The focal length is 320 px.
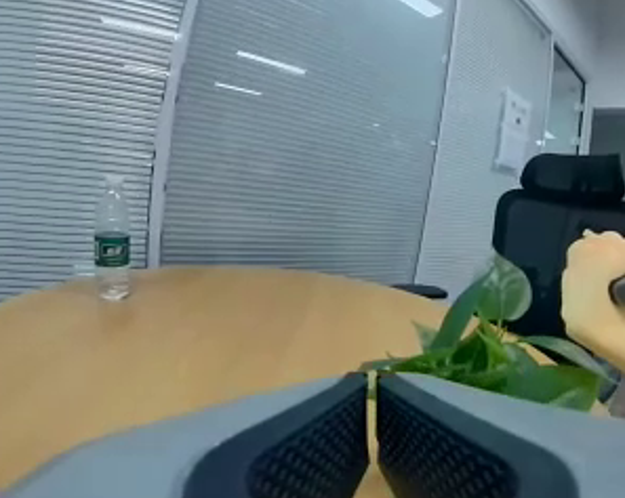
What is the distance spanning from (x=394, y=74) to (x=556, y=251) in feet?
3.069

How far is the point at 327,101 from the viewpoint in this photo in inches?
42.51

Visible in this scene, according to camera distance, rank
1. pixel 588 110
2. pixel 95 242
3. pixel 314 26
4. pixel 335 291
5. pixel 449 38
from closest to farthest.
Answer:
1. pixel 95 242
2. pixel 335 291
3. pixel 314 26
4. pixel 449 38
5. pixel 588 110

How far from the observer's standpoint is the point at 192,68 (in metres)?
0.863

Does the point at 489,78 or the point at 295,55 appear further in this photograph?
the point at 489,78

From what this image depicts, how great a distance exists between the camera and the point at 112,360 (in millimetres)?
413

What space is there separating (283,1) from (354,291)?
0.978 metres

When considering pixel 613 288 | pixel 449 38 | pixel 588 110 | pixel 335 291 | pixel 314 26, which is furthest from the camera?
pixel 588 110

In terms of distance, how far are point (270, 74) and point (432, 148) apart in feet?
2.659

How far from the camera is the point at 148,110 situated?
842 mm

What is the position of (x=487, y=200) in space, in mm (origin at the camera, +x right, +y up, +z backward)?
(999, 272, -1630)

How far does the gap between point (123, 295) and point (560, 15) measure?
3197 mm

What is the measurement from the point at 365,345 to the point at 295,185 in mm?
709

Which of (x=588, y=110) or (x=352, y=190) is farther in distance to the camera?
(x=588, y=110)

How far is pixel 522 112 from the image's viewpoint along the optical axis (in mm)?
1631

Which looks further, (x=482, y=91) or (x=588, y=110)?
(x=588, y=110)

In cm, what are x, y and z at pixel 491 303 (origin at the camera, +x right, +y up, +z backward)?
(14.4, -4.8, -23.2)

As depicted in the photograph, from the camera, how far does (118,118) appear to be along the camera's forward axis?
81.6 centimetres

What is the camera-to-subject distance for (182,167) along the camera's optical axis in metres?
0.931

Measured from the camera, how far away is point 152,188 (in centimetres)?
90.0

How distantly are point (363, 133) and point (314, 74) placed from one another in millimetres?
293

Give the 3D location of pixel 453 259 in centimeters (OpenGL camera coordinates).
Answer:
(75.5, -6.6, -160.3)

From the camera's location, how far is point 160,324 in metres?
0.533
